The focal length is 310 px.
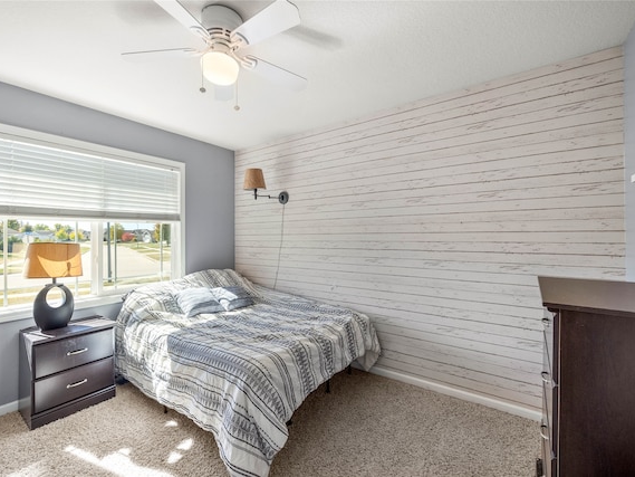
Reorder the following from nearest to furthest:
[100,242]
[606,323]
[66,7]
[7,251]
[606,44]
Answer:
[606,323] → [66,7] → [606,44] → [7,251] → [100,242]

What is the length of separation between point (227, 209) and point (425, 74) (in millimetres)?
2708

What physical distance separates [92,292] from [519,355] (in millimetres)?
3571

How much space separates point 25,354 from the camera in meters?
2.20

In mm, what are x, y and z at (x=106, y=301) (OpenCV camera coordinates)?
(-1949, 577, 2786)

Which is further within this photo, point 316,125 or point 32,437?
point 316,125

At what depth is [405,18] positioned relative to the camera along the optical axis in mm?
1660

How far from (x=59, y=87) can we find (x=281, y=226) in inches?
88.5

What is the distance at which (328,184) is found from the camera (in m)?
3.18

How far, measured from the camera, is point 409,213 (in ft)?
8.93

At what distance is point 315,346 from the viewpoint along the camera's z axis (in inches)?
86.6

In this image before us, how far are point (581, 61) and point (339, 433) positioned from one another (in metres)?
2.87

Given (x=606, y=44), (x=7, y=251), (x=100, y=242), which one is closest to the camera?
(x=606, y=44)

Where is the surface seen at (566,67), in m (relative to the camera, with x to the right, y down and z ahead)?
(1.63, -1.12, 2.09)

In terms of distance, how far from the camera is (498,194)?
7.63ft

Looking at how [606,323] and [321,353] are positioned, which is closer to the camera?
[606,323]

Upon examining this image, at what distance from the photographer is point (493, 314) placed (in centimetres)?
236

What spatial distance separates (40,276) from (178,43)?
5.96 feet

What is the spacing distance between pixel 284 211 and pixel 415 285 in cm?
166

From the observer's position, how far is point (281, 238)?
356cm

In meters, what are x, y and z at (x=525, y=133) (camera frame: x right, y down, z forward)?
(1.45, -0.73, 2.22)

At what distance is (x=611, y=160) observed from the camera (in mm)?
1960
